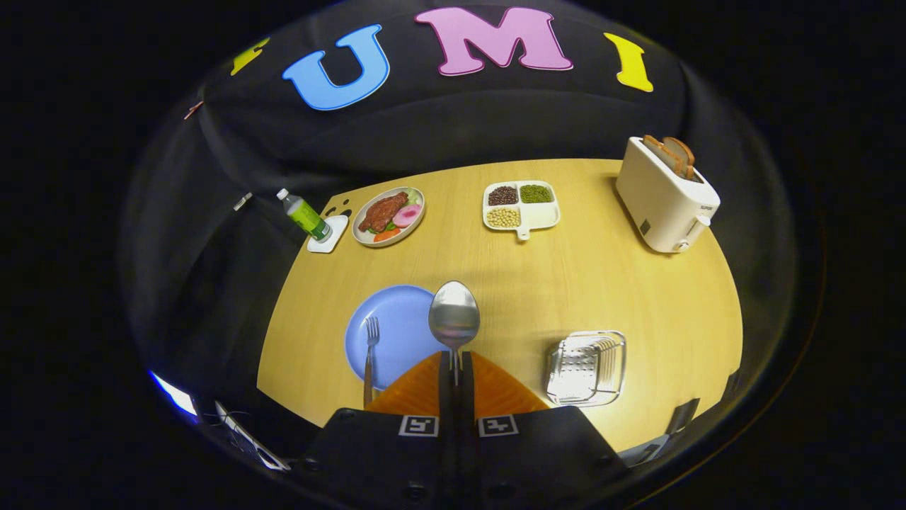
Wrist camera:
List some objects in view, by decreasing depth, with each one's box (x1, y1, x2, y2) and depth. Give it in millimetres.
- white coaster: [306, 215, 349, 253]; 626 mm
- plate of food: [352, 187, 425, 247]; 554 mm
- green bottle: [277, 188, 331, 242]; 486 mm
- white divided tray: [482, 181, 561, 241]; 438 mm
- metal fork: [364, 317, 379, 406]; 390 mm
- blue plate: [345, 285, 447, 390]; 368 mm
- metal wire basket: [546, 330, 626, 407]; 260 mm

